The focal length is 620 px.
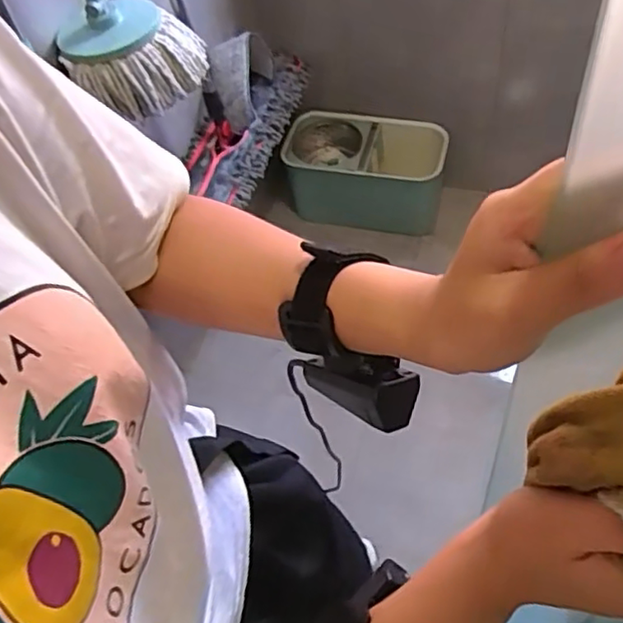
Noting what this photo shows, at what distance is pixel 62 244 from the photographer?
0.308 metres

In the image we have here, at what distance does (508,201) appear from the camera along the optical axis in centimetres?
20.7

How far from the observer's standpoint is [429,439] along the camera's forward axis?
1.493 meters

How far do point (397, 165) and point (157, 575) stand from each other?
1.638 metres

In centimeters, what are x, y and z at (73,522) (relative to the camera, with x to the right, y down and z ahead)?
(-9.7, 8.7, 27.8)

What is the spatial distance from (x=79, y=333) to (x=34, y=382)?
0.029 metres

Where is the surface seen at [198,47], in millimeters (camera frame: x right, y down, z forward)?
(-193, -465, 1088)

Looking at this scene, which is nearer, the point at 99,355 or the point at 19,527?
the point at 19,527

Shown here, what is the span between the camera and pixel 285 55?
163.6 centimetres

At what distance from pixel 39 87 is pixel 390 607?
11.58 inches

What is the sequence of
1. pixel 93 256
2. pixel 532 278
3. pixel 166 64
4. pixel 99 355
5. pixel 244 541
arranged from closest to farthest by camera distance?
1. pixel 532 278
2. pixel 99 355
3. pixel 93 256
4. pixel 244 541
5. pixel 166 64

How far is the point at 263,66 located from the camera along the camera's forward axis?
160.2 centimetres

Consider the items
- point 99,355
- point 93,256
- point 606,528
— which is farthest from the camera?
point 93,256

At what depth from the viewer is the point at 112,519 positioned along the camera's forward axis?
0.994ft

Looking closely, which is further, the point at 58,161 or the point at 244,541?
the point at 244,541

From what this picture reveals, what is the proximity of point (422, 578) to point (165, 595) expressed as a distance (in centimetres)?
14.1

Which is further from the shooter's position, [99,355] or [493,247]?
[99,355]

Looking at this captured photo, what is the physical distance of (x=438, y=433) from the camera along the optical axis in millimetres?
1493

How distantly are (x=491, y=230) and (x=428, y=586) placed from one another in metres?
0.183

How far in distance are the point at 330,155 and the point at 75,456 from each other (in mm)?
1725

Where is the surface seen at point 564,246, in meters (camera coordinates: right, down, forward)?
(0.088, -0.023, 0.204)

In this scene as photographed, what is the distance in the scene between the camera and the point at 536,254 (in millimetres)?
210

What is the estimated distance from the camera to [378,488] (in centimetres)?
145.2
